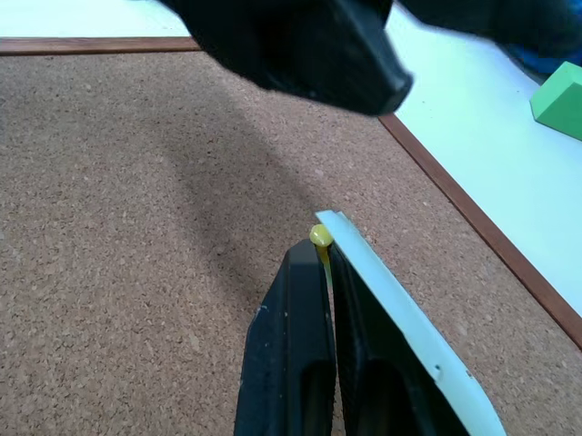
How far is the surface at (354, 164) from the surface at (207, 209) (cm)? 10.9 centimeters.
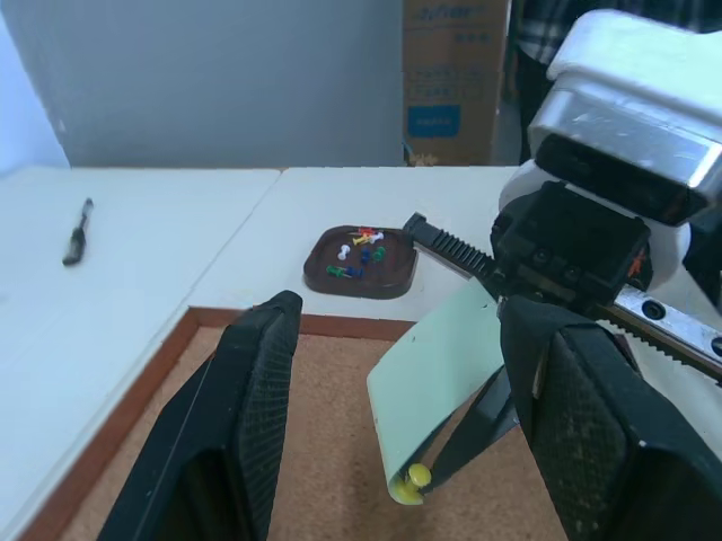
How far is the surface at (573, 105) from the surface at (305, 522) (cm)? 19.6 centimeters.
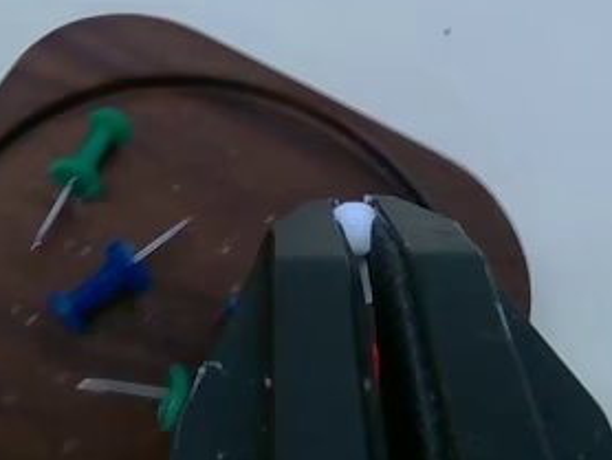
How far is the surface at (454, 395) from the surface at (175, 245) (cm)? 7.2 centimeters.
